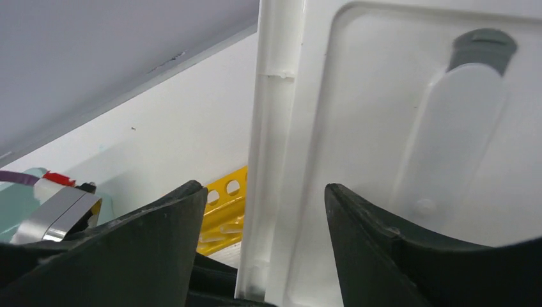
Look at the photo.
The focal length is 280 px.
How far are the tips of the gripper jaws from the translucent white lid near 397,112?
About 77 mm.
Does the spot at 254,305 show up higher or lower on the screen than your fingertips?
Lower.
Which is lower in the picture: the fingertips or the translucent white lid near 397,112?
The fingertips.
